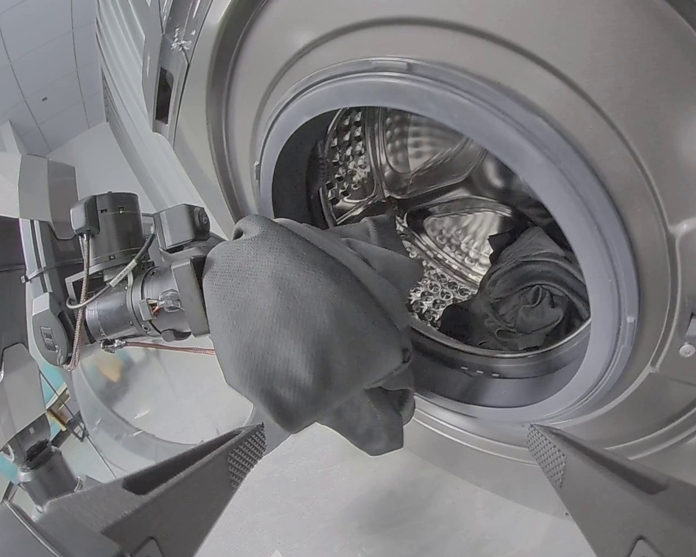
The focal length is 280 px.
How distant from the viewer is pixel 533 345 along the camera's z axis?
251mm

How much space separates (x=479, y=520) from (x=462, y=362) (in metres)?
0.346

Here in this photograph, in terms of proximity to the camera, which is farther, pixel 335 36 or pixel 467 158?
pixel 467 158

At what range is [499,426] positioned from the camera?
0.232 meters

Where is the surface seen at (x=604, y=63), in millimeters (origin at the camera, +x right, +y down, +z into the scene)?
(77, -70, 52)

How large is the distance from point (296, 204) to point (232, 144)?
0.281ft

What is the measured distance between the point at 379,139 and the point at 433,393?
1.394ft

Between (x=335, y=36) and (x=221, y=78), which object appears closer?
(x=335, y=36)

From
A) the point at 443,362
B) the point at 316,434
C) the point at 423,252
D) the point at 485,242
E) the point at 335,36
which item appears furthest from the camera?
the point at 316,434

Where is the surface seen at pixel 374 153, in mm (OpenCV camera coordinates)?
(45, -233, 497)

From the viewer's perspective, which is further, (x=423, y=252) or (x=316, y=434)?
(x=316, y=434)

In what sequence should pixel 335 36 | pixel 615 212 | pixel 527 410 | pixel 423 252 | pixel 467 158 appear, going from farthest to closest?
pixel 423 252, pixel 467 158, pixel 527 410, pixel 335 36, pixel 615 212

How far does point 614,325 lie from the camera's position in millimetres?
96

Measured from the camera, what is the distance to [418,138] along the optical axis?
0.422 metres

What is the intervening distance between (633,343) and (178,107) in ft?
1.408

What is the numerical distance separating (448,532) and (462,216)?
1.889 feet

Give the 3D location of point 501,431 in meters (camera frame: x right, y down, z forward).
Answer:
(0.151, 0.156, 0.233)

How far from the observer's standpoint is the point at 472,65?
86 millimetres

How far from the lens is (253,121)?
207 mm

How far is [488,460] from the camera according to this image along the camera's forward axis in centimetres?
29.3

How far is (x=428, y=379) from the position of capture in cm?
30.9

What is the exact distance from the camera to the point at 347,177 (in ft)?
1.584

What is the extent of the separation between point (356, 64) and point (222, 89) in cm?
14.3
